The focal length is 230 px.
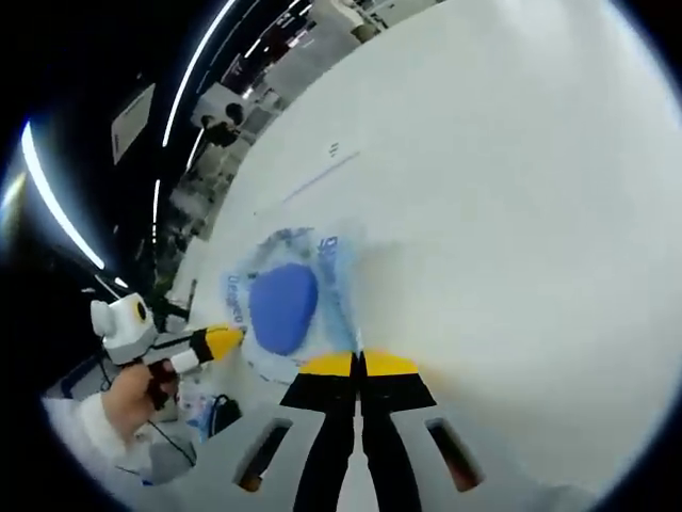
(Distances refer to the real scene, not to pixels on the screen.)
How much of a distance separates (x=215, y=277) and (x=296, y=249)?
1.245 ft

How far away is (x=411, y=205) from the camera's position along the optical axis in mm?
140

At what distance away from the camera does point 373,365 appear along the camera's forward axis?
9.0 centimetres

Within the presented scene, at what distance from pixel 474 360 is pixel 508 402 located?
2.8cm

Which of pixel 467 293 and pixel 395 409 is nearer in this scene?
pixel 395 409

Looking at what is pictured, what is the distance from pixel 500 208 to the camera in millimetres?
97

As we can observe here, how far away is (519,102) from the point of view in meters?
0.101

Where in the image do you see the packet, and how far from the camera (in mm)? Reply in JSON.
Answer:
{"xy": [288, 304], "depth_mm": 161}

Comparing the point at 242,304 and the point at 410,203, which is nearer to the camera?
the point at 410,203

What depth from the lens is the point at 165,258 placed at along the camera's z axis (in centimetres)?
397.6

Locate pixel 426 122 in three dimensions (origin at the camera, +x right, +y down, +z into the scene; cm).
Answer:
(6.0, -10.5, 15.8)

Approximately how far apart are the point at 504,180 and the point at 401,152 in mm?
90

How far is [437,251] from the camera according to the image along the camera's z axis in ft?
0.380

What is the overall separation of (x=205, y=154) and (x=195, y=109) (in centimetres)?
114.3

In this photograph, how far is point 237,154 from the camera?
9.969 feet

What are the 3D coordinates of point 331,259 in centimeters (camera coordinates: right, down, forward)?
(-1.3, 0.6, 13.3)

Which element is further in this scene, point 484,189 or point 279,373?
point 279,373

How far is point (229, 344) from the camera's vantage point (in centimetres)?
21.2
